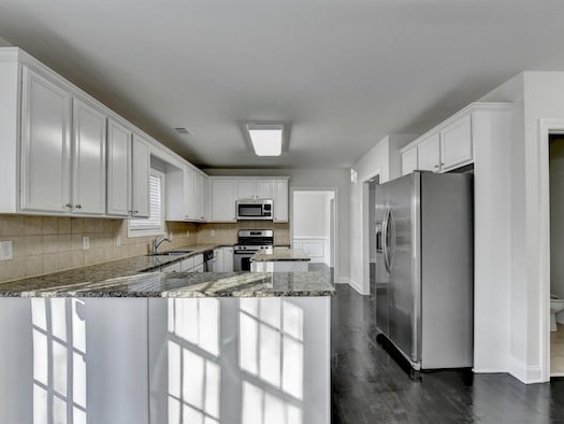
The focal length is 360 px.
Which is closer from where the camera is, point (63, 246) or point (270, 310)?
point (270, 310)

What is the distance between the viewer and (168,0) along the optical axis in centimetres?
199

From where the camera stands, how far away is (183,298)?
205cm

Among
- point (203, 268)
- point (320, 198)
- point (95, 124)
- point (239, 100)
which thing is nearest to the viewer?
point (95, 124)

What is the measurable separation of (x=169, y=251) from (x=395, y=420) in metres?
3.76

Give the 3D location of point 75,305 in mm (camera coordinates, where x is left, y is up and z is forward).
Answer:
(1153, -522, 2079)

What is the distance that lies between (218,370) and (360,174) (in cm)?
505

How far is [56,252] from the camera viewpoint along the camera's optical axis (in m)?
2.91

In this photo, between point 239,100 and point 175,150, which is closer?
point 239,100

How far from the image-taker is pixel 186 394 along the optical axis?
204cm

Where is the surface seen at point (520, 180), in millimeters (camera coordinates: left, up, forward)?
(-1937, 256, 2847)

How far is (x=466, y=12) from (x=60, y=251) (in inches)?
130

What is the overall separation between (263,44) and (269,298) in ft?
5.45

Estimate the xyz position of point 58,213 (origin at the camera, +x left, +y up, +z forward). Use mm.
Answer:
(1427, -12, 2391)

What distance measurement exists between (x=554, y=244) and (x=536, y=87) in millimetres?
2394

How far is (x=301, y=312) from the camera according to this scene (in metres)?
2.01

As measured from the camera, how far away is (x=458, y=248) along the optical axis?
310 centimetres

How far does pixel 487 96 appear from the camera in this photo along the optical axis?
3334 millimetres

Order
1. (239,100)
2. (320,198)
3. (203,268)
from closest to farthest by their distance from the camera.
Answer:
(239,100) → (203,268) → (320,198)

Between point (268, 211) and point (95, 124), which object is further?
point (268, 211)

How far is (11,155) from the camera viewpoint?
2.07 m

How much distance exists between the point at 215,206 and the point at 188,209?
4.63 ft

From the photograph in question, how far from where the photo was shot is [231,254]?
21.7 feet
